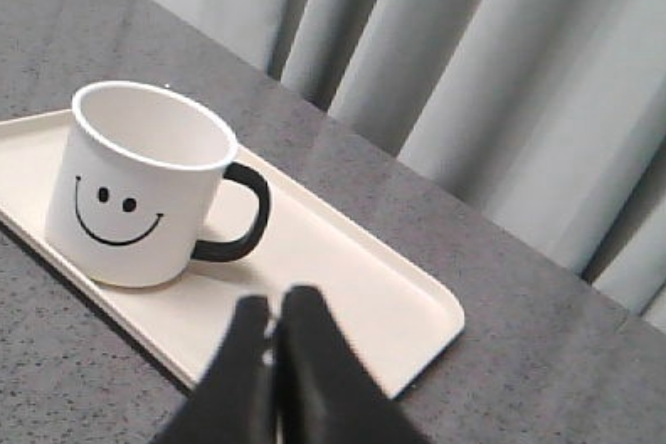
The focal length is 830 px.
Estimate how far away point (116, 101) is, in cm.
48.2
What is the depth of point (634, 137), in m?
0.642
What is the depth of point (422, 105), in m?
0.770
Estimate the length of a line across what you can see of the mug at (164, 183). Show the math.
Actual span ~ 11.5 cm
Opposite edges: (142, 286), (184, 95)
Span in the image = sqrt((184 - 142)**2 + (286 - 95)**2) = 196 px
